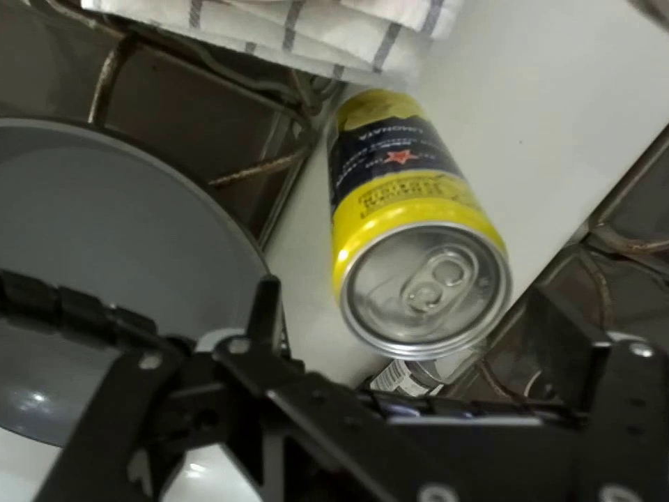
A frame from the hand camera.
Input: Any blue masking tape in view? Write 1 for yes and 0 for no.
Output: 0
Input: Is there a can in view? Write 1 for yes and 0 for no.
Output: 1
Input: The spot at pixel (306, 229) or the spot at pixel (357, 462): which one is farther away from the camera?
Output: The spot at pixel (306, 229)
